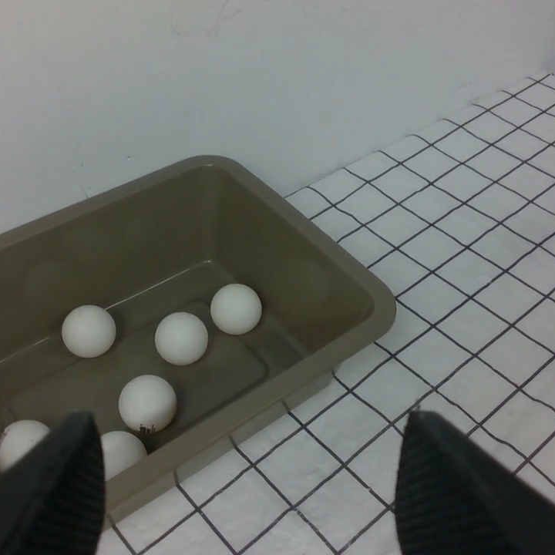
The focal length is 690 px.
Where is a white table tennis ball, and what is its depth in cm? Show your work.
Position in the image: (87, 326)
Opposite edges: (69, 350), (107, 312)
Apparent size = sqrt((107 - 69)^2 + (350 - 312)^2) = 54 px
Physical size: about 3.9 cm
Depth = focal length * physical size / apparent size = 690 * 3.9 / 54 = 49.8 cm
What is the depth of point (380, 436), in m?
0.49
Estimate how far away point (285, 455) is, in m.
0.48
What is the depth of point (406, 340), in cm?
54.7
